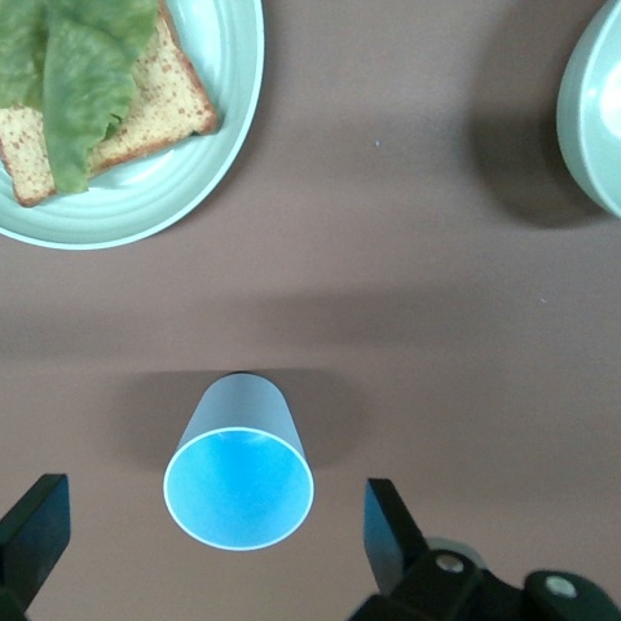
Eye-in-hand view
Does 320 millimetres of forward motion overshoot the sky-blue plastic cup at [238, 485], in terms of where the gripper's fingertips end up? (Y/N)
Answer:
Y
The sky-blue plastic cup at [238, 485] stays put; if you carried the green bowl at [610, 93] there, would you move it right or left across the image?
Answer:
left
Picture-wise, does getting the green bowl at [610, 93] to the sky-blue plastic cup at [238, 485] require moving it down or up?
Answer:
down
